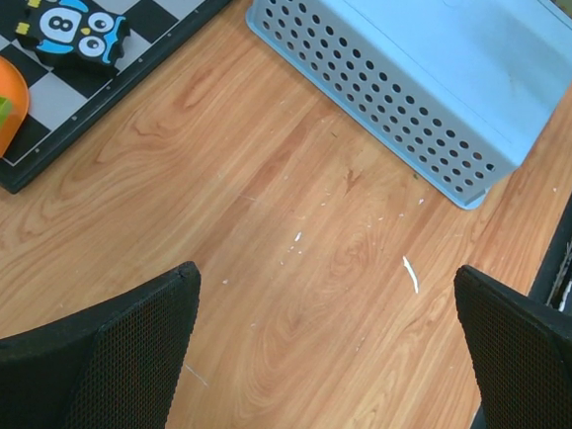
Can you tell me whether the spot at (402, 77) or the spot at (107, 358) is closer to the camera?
the spot at (107, 358)
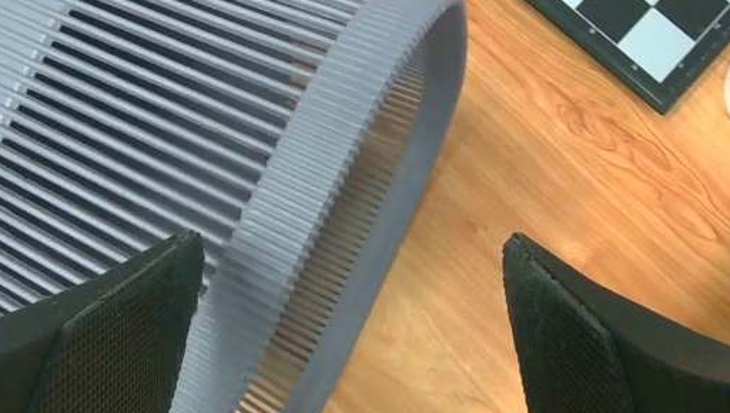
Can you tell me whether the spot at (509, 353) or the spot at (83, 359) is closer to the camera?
the spot at (83, 359)
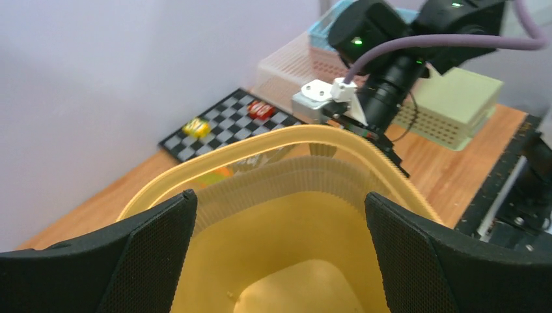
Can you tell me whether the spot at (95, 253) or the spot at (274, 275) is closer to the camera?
the spot at (95, 253)
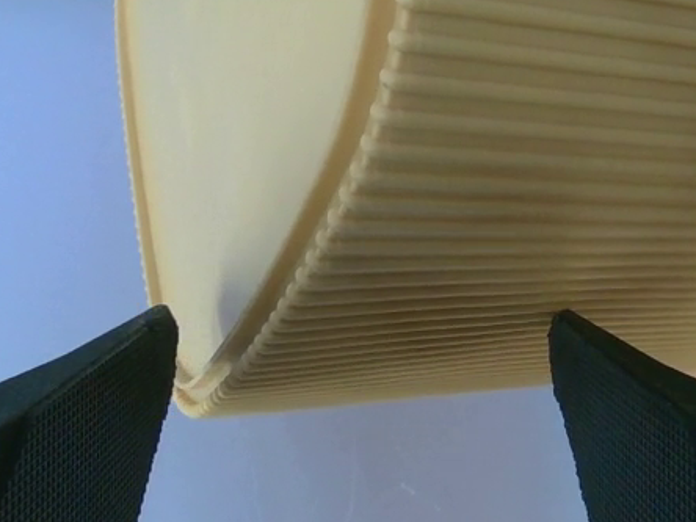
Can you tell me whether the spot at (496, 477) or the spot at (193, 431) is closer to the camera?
the spot at (193, 431)
